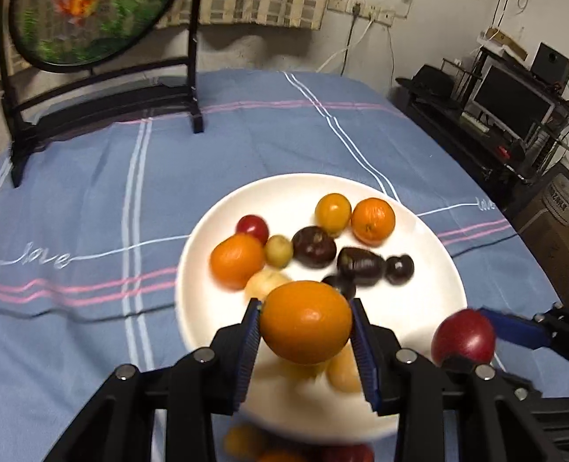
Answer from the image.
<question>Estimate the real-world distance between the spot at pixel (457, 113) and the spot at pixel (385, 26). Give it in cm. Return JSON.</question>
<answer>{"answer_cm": 52.3}</answer>
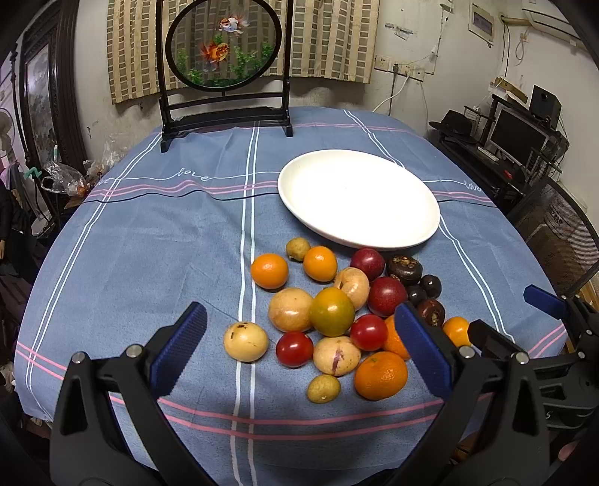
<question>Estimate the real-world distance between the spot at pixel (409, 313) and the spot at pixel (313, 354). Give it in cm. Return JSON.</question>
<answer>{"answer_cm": 11.0}</answer>
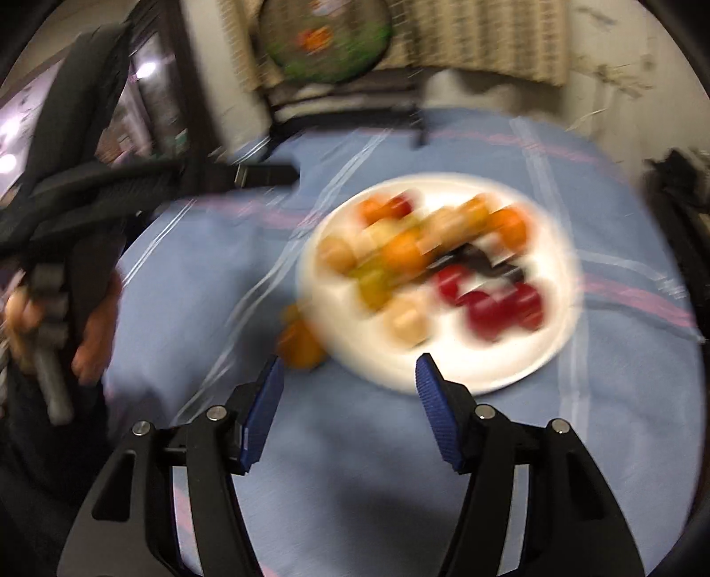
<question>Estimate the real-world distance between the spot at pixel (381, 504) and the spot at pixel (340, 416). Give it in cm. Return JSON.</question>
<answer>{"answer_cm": 7.3}</answer>
